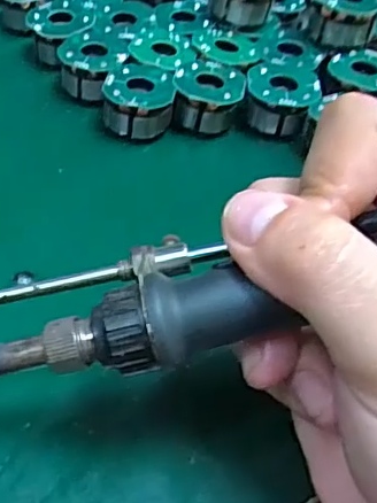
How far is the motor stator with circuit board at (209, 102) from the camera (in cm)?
28.6
